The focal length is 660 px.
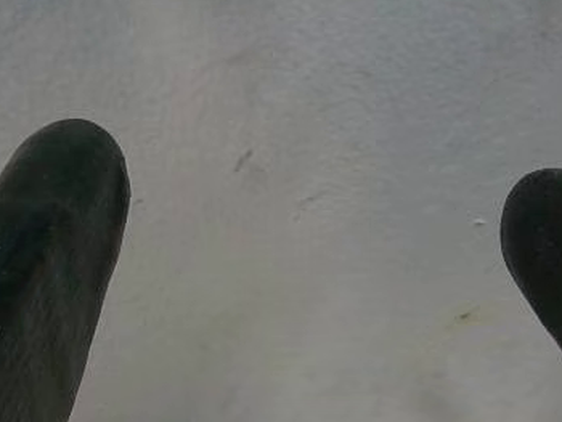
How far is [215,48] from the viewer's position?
0.587 ft

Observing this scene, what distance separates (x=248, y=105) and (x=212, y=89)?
13 mm

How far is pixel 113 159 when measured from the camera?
0.098 meters

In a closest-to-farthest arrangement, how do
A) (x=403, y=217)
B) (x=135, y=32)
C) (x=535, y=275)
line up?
(x=535, y=275) → (x=135, y=32) → (x=403, y=217)

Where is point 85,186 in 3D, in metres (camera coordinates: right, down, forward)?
(-0.026, -0.003, 0.086)

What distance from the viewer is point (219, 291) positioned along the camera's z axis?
241mm

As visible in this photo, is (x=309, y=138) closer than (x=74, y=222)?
No

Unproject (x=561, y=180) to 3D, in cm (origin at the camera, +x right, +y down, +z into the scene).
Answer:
(4.1, -0.5, 9.6)

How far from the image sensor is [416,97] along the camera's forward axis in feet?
0.683

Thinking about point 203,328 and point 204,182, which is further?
point 203,328

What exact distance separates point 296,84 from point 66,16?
68 mm

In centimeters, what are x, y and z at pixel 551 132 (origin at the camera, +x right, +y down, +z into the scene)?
(9.7, -2.8, 23.2)

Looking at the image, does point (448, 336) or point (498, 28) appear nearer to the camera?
point (498, 28)

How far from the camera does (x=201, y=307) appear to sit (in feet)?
0.800

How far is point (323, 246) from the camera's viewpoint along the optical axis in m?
0.241

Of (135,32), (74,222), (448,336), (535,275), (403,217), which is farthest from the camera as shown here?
(448,336)

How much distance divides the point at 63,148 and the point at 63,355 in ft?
0.099

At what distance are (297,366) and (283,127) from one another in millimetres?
120

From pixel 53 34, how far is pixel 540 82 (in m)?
0.154

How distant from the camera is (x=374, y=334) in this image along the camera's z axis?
282 millimetres

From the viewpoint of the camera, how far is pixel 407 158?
22.4 cm

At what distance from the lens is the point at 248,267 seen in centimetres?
23.8

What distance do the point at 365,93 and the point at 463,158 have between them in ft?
0.166
